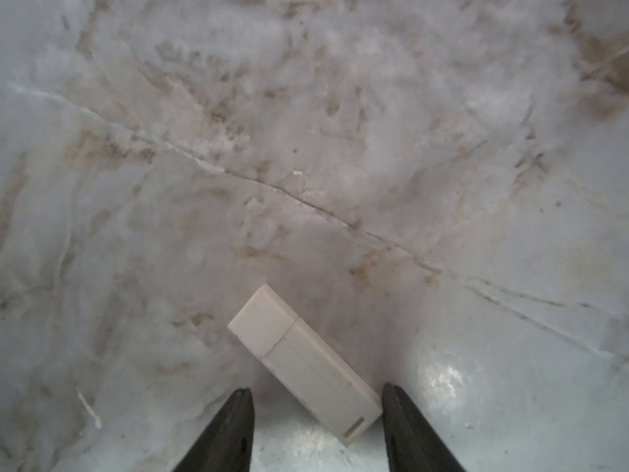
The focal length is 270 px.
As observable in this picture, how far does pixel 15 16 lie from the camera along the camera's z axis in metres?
0.09

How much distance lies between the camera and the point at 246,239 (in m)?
0.09

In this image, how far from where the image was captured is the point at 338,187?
86 mm

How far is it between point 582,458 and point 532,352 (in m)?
0.04

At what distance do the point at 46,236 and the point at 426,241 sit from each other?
128mm

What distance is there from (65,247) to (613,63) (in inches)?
6.97

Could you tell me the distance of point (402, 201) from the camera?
0.275 ft

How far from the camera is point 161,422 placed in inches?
3.76

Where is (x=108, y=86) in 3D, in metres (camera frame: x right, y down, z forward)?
(-0.066, -0.045, 0.091)

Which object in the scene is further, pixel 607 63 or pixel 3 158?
pixel 3 158

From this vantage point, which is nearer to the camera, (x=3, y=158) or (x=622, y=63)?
(x=622, y=63)

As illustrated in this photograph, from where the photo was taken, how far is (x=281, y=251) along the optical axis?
8.9 centimetres

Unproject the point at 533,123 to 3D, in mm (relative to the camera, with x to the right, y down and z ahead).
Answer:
(64, -31, 78)

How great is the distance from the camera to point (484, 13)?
0.257ft

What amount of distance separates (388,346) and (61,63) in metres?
0.14

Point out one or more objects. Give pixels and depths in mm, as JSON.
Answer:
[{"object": "white usb flash drive", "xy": [300, 360], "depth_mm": 88}, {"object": "marble tabletop", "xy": [356, 120], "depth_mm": 84}]

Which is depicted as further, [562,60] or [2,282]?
[2,282]

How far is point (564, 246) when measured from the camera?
79 millimetres
